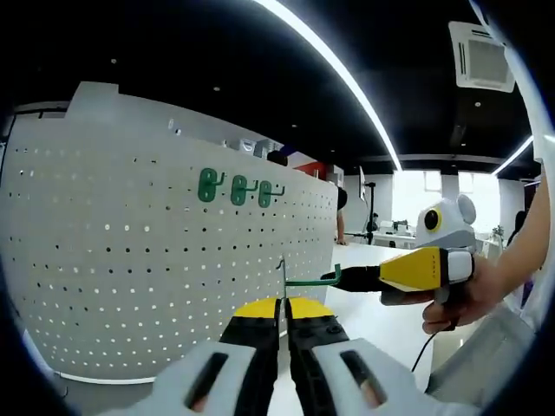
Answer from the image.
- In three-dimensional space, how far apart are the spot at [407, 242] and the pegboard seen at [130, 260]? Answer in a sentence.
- Measured point to point, the spot at [407, 242] and the pegboard seen at [130, 260] are 370.6 centimeters apart.
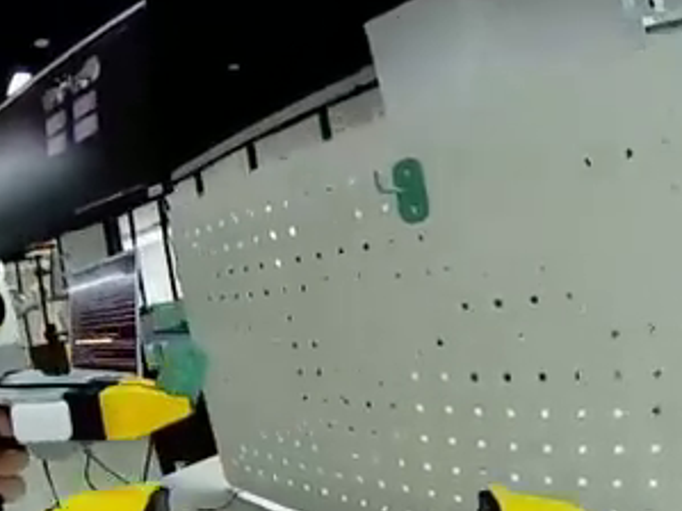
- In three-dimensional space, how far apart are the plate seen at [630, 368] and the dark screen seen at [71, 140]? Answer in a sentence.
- Measured point to point, the plate seen at [630, 368] and the dark screen seen at [71, 140] are 89.4 centimeters apart.
